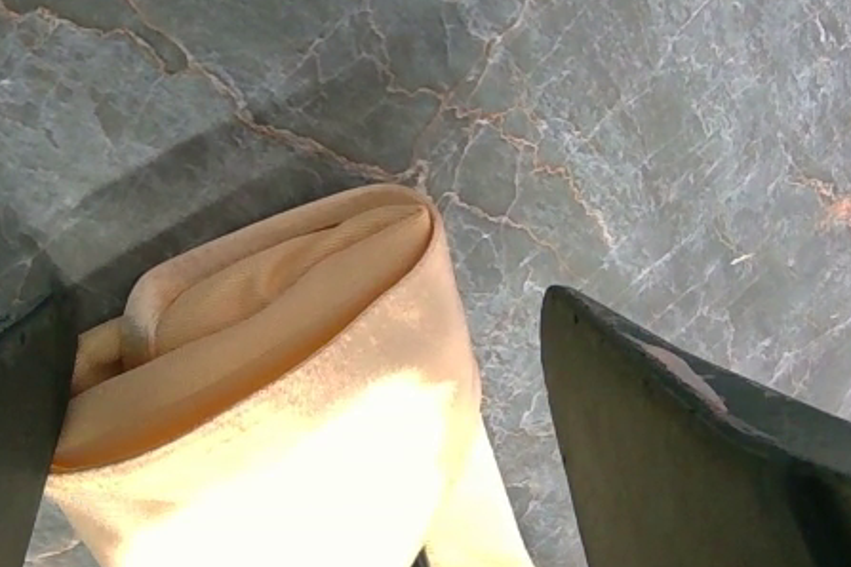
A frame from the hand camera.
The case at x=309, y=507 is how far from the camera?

6 inches from the camera.

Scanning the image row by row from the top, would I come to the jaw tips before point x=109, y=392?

Yes.

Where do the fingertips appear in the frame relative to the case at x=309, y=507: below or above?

In the frame, the fingertips are above the case at x=309, y=507.

